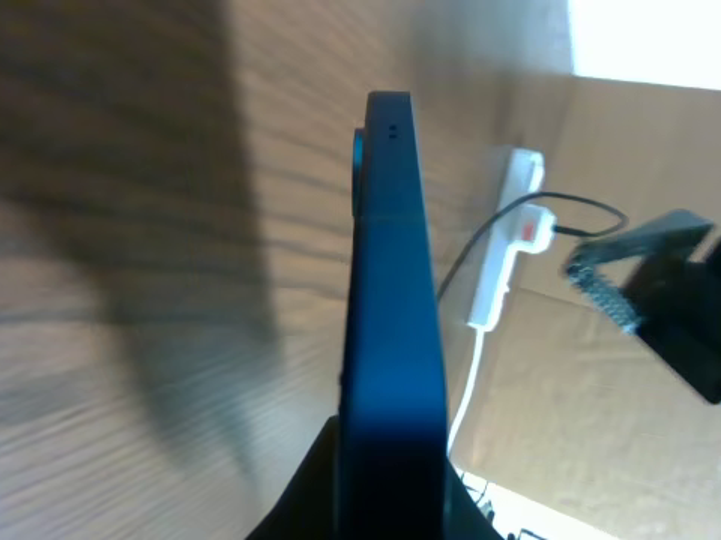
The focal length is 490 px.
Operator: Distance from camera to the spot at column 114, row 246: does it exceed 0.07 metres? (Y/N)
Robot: Y
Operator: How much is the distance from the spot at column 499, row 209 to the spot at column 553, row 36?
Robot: 0.227 metres
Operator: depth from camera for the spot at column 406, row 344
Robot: 0.067 metres
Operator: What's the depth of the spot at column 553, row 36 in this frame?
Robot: 0.565 metres
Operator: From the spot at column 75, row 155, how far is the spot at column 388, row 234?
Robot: 0.069 metres
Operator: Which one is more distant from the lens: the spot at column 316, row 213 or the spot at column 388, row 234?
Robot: the spot at column 316, row 213
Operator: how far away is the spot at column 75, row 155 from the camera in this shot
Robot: 0.103 metres
